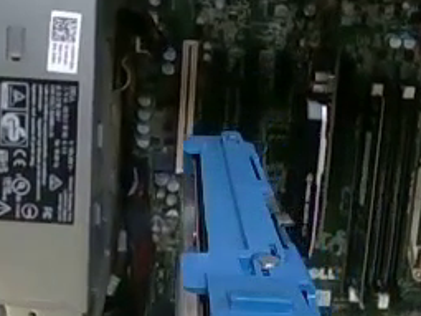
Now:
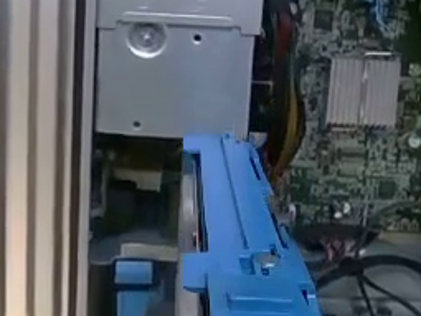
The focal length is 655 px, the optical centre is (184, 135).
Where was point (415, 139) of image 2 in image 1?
out of view
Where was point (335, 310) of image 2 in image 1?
out of view
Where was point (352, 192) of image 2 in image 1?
out of view
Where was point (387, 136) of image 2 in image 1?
hidden
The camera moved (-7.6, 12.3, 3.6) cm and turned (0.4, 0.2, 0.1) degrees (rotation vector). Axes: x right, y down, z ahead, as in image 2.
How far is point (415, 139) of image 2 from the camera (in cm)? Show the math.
Match in image 1: out of view, so can't triangulate
Estimated depth ~ 40.7 cm
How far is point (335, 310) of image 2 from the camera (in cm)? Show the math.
Match in image 1: out of view, so can't triangulate
Estimated depth ~ 44.4 cm
